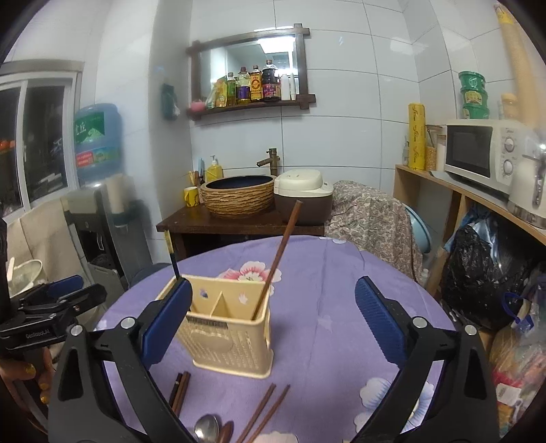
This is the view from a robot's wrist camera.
What distance separates the surface at (188, 208) from the surface at (348, 217)? Answer: 87.4 centimeters
What's the z-distance of the surface at (188, 208) from the camera? Answer: 116.0 centimeters
Can you tell how much farther the camera is from the surface at (202, 137) than from the surface at (352, 357)? Answer: 93.2 centimeters
How far from the camera would you say the surface at (348, 217) is? Answer: 80.5 centimeters
